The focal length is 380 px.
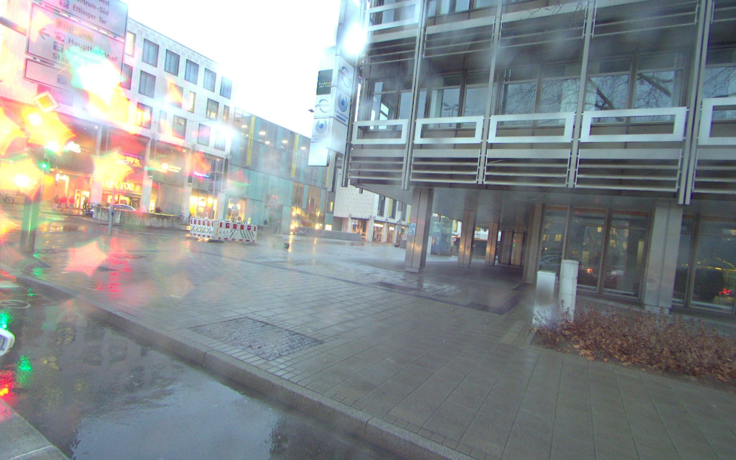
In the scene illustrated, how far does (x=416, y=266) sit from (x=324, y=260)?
12.6 ft

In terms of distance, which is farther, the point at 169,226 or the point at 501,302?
the point at 169,226

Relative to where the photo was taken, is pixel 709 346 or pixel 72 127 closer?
pixel 709 346

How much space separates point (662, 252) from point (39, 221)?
89.1 ft

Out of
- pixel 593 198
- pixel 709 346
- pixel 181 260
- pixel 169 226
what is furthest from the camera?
pixel 169 226

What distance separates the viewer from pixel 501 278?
15.7 meters

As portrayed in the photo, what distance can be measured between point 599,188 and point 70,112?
46.7 metres

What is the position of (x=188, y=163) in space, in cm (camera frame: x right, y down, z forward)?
(-2332, -951, 4873)

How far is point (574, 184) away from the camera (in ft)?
34.5

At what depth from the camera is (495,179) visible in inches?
492

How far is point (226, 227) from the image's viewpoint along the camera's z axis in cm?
1941

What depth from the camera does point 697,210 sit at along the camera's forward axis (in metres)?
12.3

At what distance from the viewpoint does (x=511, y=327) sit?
683 cm

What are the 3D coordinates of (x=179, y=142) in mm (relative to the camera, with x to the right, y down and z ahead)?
(-23852, -11773, 47343)

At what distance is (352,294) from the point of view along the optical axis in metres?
8.31

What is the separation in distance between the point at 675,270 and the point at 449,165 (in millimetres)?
6905

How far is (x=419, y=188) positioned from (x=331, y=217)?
6623 cm

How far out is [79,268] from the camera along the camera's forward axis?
26.5 ft

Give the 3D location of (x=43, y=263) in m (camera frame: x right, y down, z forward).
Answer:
(-7.05, 0.47, 8.18)

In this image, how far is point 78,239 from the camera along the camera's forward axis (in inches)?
519

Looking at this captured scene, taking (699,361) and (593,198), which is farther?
(593,198)

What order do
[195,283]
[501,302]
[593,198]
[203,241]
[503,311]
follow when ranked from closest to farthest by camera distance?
[195,283], [503,311], [501,302], [593,198], [203,241]

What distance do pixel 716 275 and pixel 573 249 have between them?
1926 centimetres
